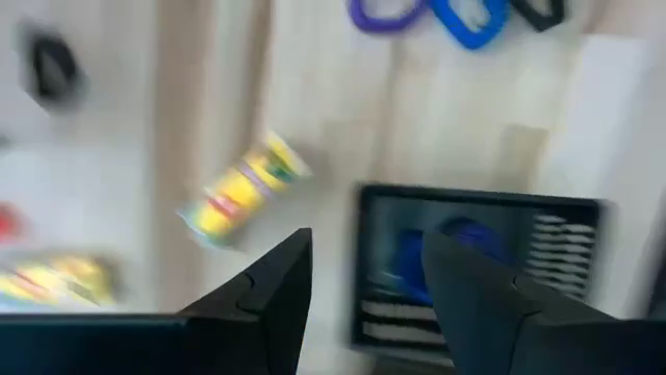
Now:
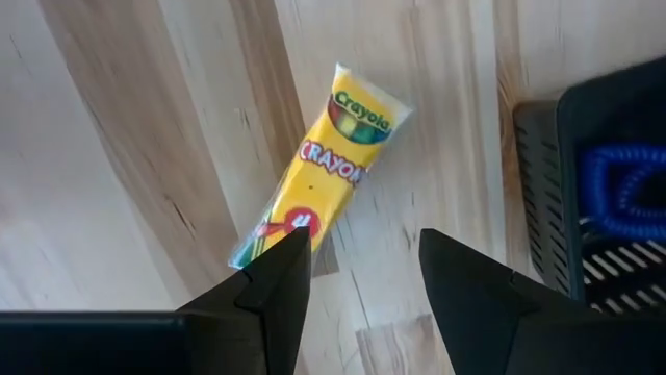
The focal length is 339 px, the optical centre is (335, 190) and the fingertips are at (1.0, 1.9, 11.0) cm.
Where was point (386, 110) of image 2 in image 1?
[295, 166]
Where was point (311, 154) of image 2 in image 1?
[247, 173]
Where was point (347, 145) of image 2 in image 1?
[267, 176]
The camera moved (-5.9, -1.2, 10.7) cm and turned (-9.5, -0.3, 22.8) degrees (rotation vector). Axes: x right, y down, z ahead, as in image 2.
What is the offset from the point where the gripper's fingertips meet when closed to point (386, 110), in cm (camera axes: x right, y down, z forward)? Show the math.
In image 1: (295, 166)
Lens distortion: small
Corrected for the turn = (295, 166) rotated by (9.5, 0.3, -22.8) degrees = (278, 128)
Shift in x = 278 - 386 = -108 px
Pixels from centre = 278 - 335 = -57 px
Depth = (focal length * move right - pixels from centre * move ahead) / shift = (339 * (-5.9) - (-57) * 10.7) / (-108) = (-2000.1 - (-609.9)) / (-108) = -1390.2 / (-108) = 12.9 cm
Right of the camera = (x - centre x) * depth / focal length = (386 - 335) * 12.9 / 339 = 1.9 cm
Down from the camera = (y - centre y) * depth / focal length = (110 - 190) * 12.9 / 339 = -3.0 cm
From the fingertips = (right, down, depth) - fingertips = (1.9, -3.0, 12.9) - (1.0, 1.9, 11.0) = (0.9, -4.9, 1.9) cm
If I closed now, would that point be between the fingertips? no
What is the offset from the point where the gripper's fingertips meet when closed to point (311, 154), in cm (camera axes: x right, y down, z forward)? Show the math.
In image 1: (247, 173)
Lens distortion: small
Corrected for the turn = (247, 173) rotated by (9.5, 0.3, -22.8) degrees = (237, 153)
Shift in x = 237 - 311 = -74 px
Pixels from centre = 237 - 335 = -98 px
Depth = (focal length * move right - pixels from centre * move ahead) / shift = (339 * (-5.9) - (-98) * 10.7) / (-74) = (-2000.1 - (-1048.6)) / (-74) = -951.5 / (-74) = 12.9 cm
Right of the camera = (x - centre x) * depth / focal length = (311 - 335) * 12.9 / 339 = -0.9 cm
Down from the camera = (y - centre y) * depth / focal length = (154 - 190) * 12.9 / 339 = -1.4 cm
From the fingertips = (right, down, depth) - fingertips = (-0.9, -1.4, 12.9) - (1.0, 1.9, 11.0) = (-1.9, -3.3, 1.9) cm
If I closed now, would that point be between the fingertips? no
